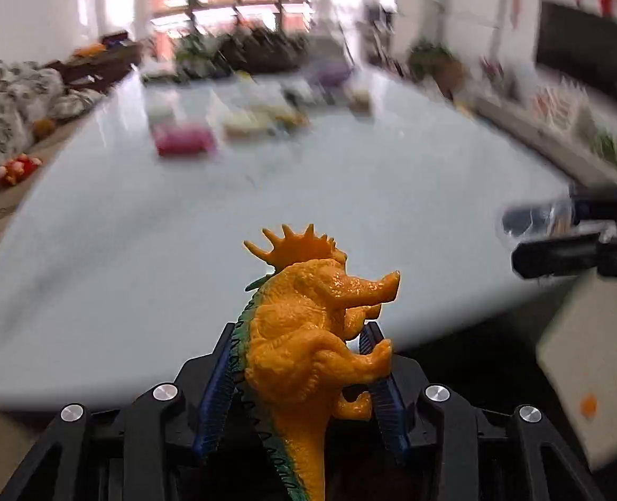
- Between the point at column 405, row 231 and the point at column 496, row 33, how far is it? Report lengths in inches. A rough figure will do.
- 128 inches
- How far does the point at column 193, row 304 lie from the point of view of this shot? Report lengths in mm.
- 206 millimeters
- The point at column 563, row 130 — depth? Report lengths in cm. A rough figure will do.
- 186 centimeters
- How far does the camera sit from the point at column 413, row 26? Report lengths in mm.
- 2786 millimeters
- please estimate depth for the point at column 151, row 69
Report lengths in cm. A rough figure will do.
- 92 centimeters
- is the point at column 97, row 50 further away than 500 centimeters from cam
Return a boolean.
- false
